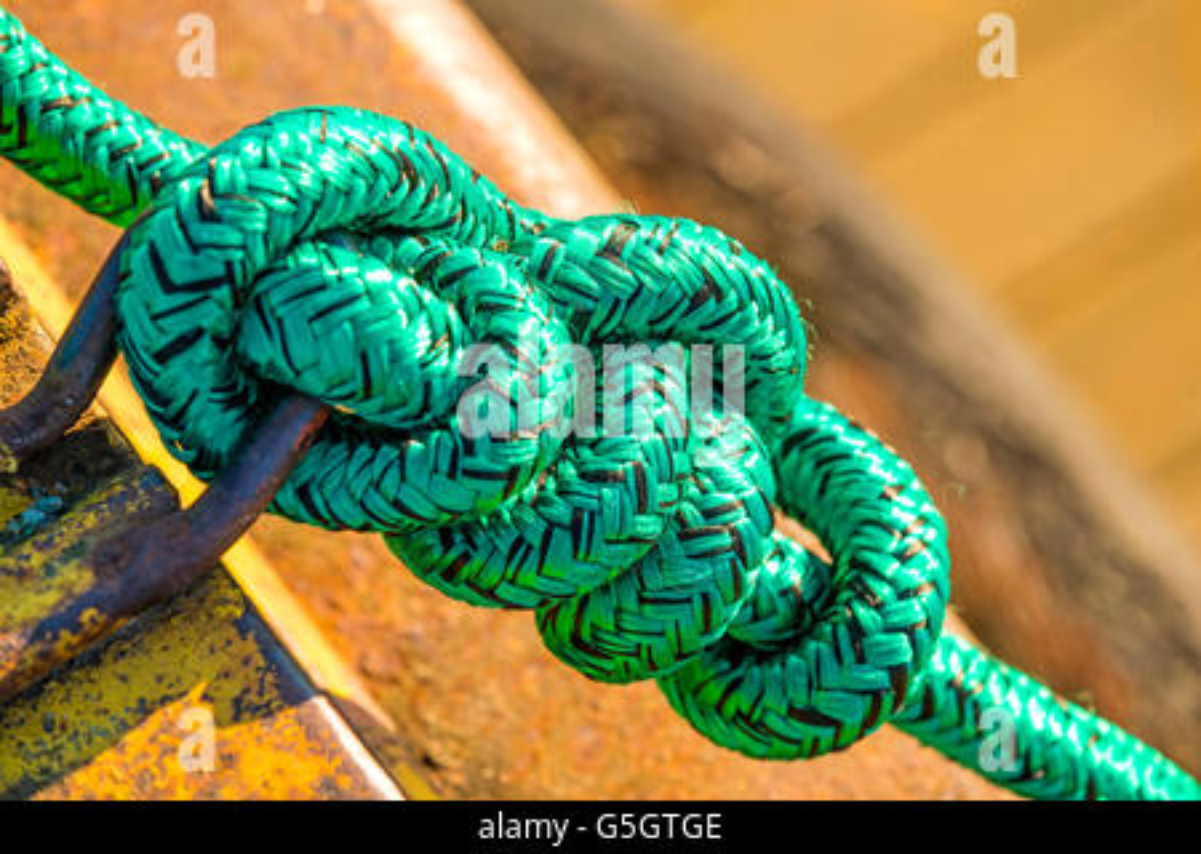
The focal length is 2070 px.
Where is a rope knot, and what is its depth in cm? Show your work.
Position in the image: (543, 422)
Opposite edges: (158, 198), (927, 647)
Size in the image = sqrt((927 - 158)^2 + (647 - 198)^2) = 890 px
Physical size: about 14.5 cm
Distance = focal length * physical size / size in the image = 2070 * 14.5 / 890 = 33.7 cm
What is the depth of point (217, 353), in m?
0.315
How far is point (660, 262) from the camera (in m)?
0.345
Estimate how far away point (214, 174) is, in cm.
31.5
